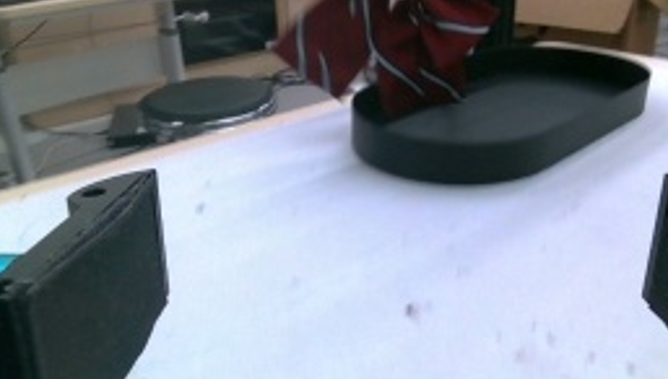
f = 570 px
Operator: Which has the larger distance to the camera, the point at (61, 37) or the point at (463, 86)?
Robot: The point at (61, 37).
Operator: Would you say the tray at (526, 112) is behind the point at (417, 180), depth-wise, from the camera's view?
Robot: Yes.
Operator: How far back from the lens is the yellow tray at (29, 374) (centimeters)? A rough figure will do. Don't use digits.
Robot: Not visible.
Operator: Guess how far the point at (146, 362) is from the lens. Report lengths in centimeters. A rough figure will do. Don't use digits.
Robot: Twenty-three centimetres.
